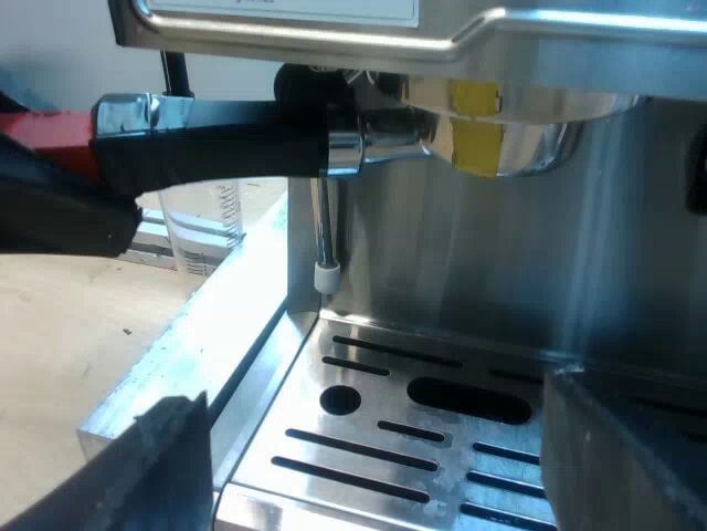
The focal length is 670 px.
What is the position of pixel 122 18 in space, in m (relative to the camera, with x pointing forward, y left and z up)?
(0.174, 0.061, 0.066)

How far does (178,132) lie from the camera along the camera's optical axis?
0.20m

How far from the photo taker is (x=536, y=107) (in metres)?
0.18

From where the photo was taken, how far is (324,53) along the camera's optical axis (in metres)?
0.17

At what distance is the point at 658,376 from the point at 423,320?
113 millimetres

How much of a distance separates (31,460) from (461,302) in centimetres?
23.5

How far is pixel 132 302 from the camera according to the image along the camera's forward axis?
18.14 inches

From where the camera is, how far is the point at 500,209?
0.972ft

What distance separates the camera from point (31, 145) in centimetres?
20.7

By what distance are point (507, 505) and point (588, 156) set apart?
14.2cm

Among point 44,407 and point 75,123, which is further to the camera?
point 44,407

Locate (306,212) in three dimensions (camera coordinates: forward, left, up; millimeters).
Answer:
(331, 28, 32)

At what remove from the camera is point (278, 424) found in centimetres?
29.5

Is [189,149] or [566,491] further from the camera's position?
[189,149]

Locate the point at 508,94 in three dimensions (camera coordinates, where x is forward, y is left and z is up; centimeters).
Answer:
(17.7, -3.8, 4.8)

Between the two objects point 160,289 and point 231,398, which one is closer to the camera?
point 231,398

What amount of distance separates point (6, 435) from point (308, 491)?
0.20 metres

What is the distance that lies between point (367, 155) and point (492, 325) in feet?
0.45

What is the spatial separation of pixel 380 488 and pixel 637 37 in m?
0.19

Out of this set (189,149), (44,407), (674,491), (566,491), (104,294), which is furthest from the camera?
(104,294)

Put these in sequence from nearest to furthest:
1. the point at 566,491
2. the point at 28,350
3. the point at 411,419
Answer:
the point at 566,491 < the point at 411,419 < the point at 28,350

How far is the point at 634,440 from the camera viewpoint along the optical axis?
0.09 meters

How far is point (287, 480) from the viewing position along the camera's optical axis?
0.889ft
